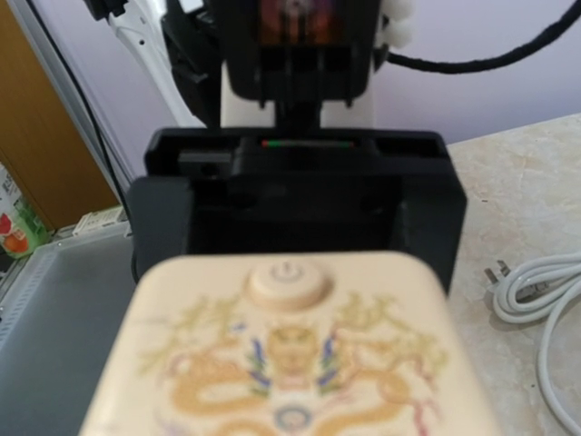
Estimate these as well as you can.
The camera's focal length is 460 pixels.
Taking depth into account, what's the distance between the spot at <233, 173> and the spot at <137, 339>, in cm? Just the number. Answer: 7.4
Taking depth into account, what's the distance between the spot at <544, 339> and the spot at <491, 49>, in cm? Just the number. Answer: 44.0
Taking depth into account, what's the distance between the spot at <177, 350> and the spot at <379, 274>, in cm? Just the number. Answer: 3.6
How far from the camera would you say the spot at <177, 350> is, in cm? Just the number. Answer: 6.4
